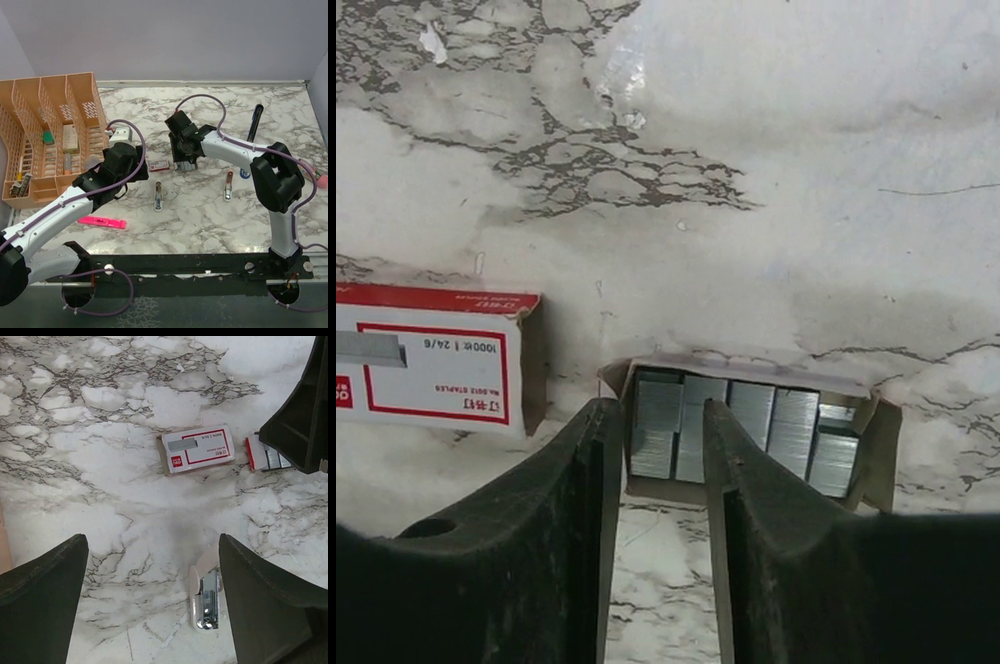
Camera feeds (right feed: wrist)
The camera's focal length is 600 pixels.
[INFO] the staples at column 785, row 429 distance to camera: 0.173 metres
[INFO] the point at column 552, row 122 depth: 0.158 metres
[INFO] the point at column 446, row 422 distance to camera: 0.172 metres
